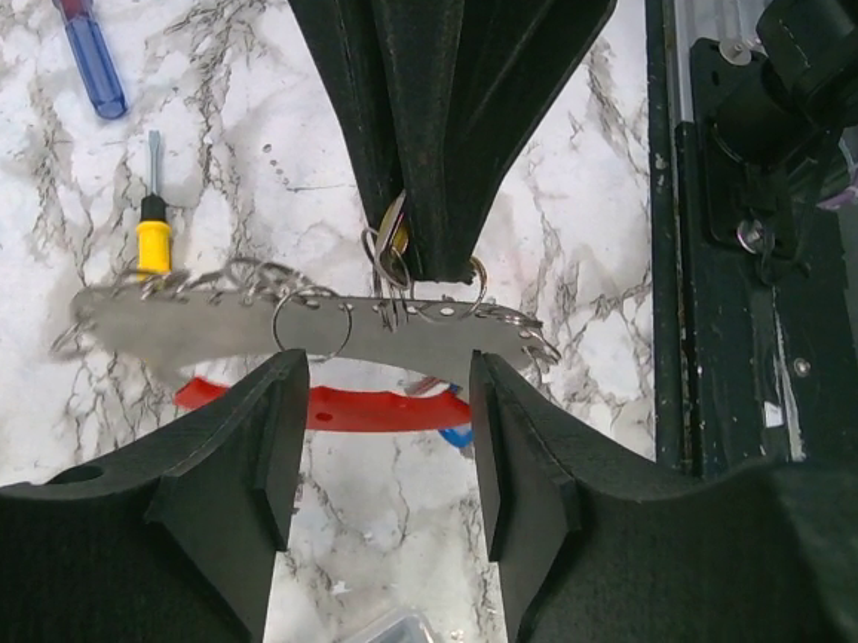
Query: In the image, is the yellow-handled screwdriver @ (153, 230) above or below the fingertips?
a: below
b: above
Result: b
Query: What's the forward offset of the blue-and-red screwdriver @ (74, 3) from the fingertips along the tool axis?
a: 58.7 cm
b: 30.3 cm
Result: b
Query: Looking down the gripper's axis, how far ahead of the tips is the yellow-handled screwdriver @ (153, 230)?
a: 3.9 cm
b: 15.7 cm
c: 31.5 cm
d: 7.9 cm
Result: b
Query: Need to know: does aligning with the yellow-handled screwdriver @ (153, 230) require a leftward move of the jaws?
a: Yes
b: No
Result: a
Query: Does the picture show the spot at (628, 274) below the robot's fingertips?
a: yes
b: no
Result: b
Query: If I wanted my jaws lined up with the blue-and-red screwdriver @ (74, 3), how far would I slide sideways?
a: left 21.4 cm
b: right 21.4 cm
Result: a
